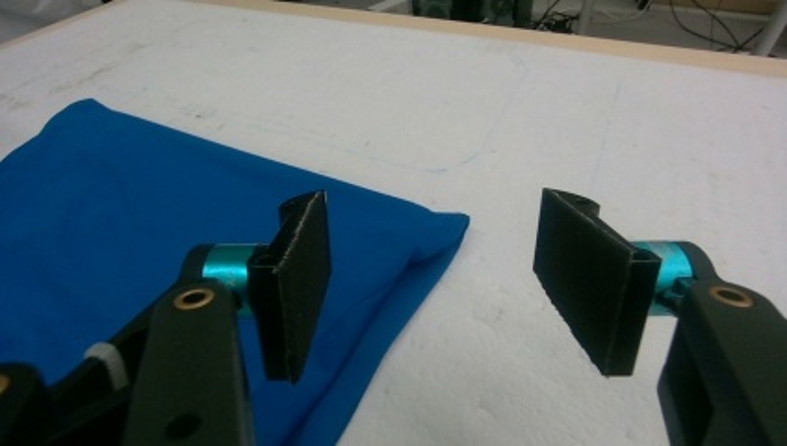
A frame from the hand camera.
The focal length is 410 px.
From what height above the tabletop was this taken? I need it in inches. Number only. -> 6.6
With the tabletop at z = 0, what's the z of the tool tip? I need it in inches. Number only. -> 3.2
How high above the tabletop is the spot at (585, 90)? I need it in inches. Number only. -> 0.0
